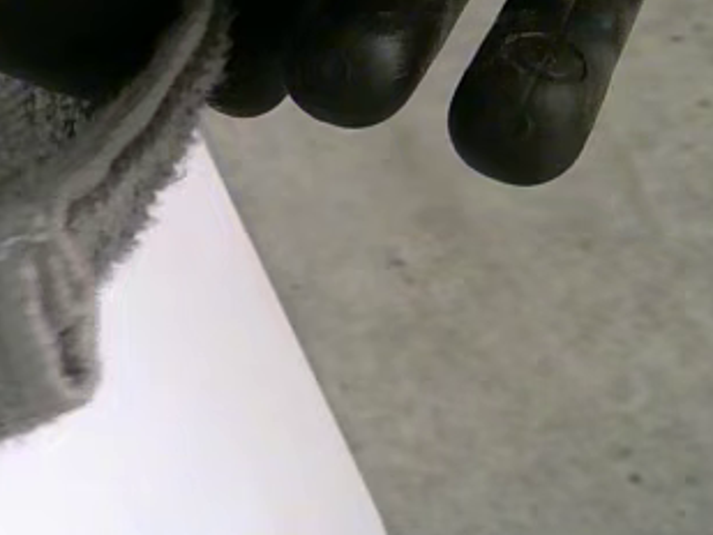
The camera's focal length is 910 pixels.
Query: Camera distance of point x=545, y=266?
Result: 29.2in
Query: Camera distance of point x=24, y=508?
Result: 15.6in
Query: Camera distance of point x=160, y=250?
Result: 24.4in
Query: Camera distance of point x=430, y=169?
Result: 29.2in
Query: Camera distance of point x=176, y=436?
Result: 21.3in
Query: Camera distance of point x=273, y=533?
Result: 24.2in
